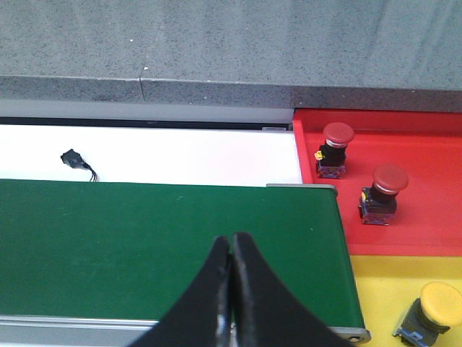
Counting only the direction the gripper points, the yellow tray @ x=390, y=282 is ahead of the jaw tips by 21 cm.
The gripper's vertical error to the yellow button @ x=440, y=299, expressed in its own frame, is 14 cm down.
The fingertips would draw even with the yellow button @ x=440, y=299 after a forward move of 14 cm.
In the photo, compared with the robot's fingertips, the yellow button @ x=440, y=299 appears lower.
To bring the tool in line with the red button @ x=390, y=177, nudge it right.
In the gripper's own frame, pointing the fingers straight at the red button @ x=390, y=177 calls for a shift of 18 cm right and 8 cm down.
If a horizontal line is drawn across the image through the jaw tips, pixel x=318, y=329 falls below it.
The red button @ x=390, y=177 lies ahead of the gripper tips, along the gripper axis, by 26 cm.
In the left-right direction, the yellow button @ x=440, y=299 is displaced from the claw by 17 cm right.
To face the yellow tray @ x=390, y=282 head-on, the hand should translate 17 cm right and 18 cm down.
